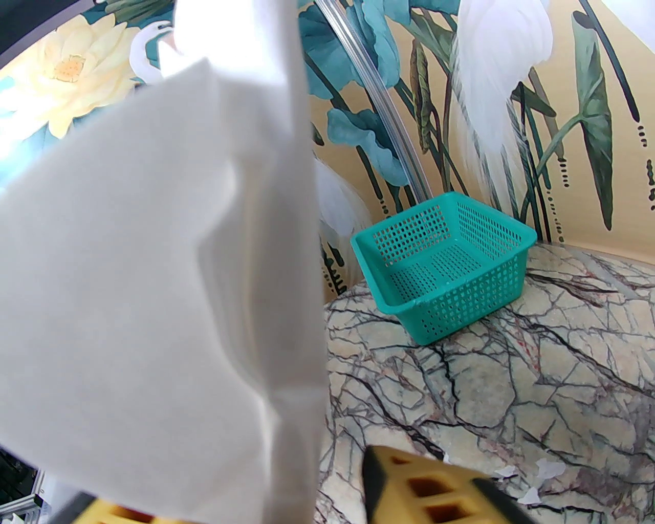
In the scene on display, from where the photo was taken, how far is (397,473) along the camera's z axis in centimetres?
6.7

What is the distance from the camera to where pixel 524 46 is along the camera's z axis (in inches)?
13.99

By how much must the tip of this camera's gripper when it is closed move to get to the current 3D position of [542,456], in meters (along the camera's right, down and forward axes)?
(0.246, 0.144, 0.137)

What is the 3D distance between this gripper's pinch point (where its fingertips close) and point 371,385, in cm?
41.3

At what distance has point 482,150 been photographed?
23.33 inches

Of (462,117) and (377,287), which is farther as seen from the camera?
(462,117)

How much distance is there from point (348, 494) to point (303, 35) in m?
0.898

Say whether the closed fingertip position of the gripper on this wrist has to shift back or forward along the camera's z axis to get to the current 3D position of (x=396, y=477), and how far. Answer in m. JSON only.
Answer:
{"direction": "back", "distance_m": 0.025}

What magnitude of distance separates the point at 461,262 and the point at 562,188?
0.857ft

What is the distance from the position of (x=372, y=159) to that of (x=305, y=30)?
0.372 meters

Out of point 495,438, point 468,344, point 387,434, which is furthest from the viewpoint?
point 468,344

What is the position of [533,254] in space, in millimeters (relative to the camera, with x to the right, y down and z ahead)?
(439, -20, 515)

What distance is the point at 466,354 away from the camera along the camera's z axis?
1.379 feet

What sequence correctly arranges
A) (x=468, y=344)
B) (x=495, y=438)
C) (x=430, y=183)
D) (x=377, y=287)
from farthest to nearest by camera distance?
(x=430, y=183)
(x=377, y=287)
(x=468, y=344)
(x=495, y=438)

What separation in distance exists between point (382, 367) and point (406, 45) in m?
0.642

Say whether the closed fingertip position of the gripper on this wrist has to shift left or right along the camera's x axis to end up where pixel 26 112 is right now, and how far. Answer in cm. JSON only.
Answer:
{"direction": "left", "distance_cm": 61.4}

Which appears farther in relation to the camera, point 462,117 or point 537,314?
point 462,117

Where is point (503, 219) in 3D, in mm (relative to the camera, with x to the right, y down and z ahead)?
(334, -74, 473)

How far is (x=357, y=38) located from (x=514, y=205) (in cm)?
53.9

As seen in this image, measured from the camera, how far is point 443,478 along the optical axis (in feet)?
0.205

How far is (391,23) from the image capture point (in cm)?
57.8

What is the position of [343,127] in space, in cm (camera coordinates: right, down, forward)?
(11.5, -32.8, 76.8)

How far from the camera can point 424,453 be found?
321 millimetres

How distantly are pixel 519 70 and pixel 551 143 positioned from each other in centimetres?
13.5

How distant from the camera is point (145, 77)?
60.6 cm

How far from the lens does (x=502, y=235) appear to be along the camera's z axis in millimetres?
489
